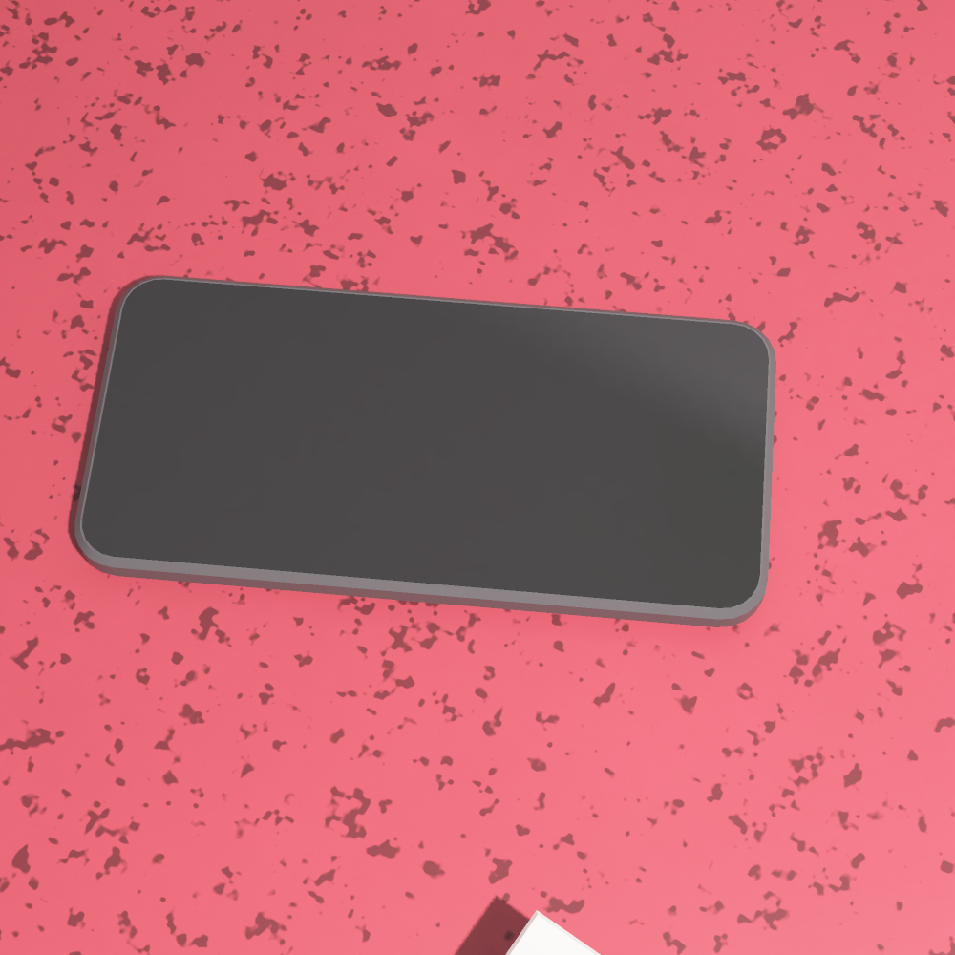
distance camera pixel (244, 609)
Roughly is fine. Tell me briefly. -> I'd estimate 45 centimeters.
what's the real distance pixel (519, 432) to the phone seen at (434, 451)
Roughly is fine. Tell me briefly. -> My estimate is 2 centimeters.
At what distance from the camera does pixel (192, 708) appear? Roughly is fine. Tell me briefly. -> I'd estimate 44 centimeters.
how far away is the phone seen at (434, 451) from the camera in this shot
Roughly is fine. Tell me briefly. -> It's about 46 centimeters away.
